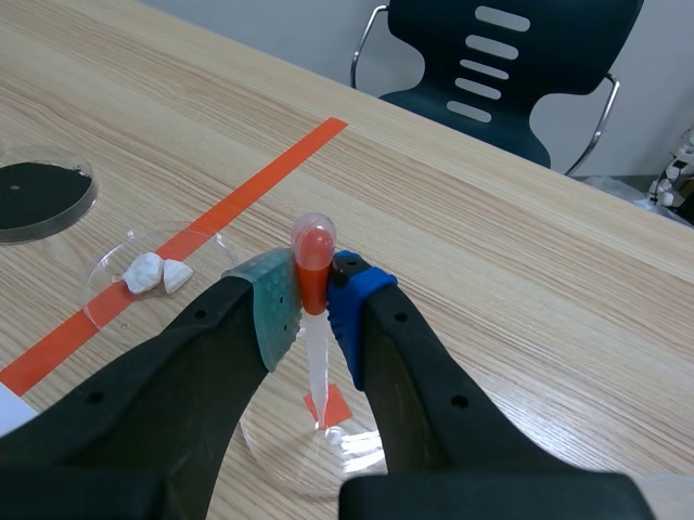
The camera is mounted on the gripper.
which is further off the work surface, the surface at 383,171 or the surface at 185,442 the surface at 185,442
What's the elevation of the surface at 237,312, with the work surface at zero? 15.2 cm
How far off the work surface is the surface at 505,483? 18.2 cm
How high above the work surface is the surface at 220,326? 15.5 cm
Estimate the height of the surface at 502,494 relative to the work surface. 18.1 cm
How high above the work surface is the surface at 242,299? 15.2 cm
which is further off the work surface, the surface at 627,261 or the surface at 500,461 the surface at 500,461
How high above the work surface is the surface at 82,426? 16.9 cm
